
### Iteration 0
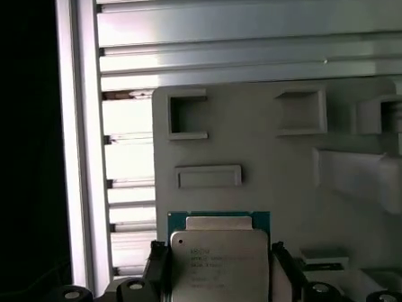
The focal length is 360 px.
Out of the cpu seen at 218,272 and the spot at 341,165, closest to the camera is the cpu seen at 218,272.

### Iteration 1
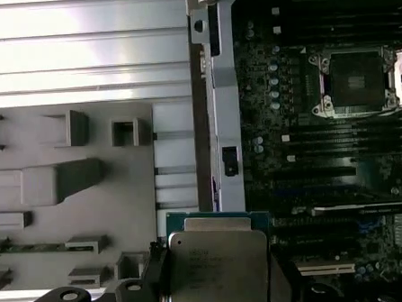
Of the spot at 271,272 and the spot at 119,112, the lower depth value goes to the spot at 271,272.

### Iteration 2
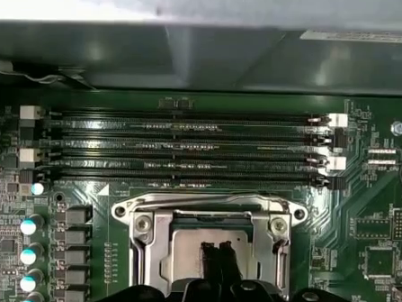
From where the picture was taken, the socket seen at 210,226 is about 187 millimeters away.
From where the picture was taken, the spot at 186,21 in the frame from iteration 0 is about 317 millimeters away.
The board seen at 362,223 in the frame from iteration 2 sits 195 millimeters from the camera.

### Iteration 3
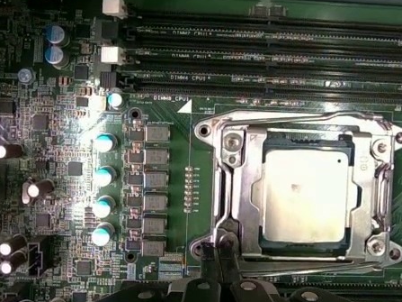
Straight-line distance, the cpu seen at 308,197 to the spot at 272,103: 47 millimeters.
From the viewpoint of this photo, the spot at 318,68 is 168 millimeters away.
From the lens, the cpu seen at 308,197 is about 165 millimeters away.
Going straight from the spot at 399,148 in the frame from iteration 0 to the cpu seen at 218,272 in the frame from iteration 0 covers 246 millimeters.
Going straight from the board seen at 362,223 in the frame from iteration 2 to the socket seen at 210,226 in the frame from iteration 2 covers 84 millimeters.
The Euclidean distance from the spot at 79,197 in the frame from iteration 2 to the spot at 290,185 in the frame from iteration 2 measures 112 millimeters.
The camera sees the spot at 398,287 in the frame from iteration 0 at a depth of 296 millimeters.
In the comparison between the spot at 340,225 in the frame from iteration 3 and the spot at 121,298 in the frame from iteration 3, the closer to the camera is the spot at 121,298 in the frame from iteration 3.
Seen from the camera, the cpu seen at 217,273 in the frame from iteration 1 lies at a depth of 155 millimeters.
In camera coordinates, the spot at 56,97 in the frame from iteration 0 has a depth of 1148 millimeters.
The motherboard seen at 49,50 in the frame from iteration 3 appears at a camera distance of 154 millimeters.
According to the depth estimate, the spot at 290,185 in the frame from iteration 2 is 192 millimeters from the camera.
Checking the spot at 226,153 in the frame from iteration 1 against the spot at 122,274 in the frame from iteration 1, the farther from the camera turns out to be the spot at 122,274 in the frame from iteration 1.
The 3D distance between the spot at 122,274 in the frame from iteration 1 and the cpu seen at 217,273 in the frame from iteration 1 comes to 254 millimeters.
